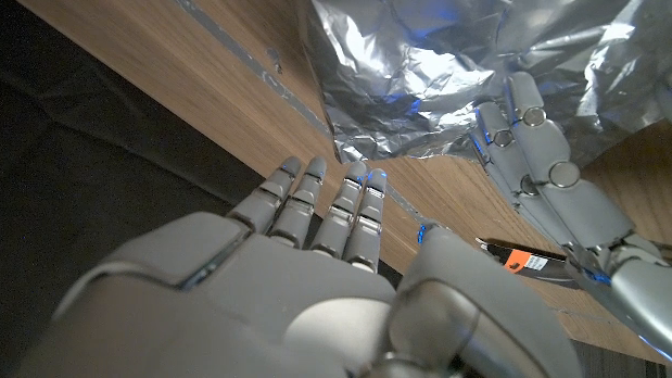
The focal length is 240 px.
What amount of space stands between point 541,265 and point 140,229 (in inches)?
22.96

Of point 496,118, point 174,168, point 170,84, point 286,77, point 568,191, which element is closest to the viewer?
point 568,191

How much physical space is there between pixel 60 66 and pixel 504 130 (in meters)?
0.563

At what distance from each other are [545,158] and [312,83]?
0.613 ft

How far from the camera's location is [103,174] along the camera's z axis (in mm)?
370

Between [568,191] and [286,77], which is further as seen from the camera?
[286,77]

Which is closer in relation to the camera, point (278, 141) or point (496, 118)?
point (496, 118)

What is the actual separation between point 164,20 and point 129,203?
0.885 feet

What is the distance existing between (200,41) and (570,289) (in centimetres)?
57.4

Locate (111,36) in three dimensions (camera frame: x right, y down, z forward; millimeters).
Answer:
(-280, -175, 307)

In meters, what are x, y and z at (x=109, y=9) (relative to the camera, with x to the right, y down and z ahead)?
(-0.244, -0.179, 0.266)

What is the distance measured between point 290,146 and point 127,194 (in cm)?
27.1

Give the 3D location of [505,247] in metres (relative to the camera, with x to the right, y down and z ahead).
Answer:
(0.238, 0.076, 0.335)

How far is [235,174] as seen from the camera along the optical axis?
46.8cm

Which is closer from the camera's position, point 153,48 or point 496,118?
point 496,118

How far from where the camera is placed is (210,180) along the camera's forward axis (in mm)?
442

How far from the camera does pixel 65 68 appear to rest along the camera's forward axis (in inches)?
14.21

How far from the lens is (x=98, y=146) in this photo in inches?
14.61

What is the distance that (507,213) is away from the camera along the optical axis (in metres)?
0.273

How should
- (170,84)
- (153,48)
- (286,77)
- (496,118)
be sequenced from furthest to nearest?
1. (170,84)
2. (153,48)
3. (286,77)
4. (496,118)

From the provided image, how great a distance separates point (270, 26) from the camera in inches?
7.90

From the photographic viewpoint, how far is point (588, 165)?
184 mm

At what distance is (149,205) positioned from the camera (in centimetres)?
39.2
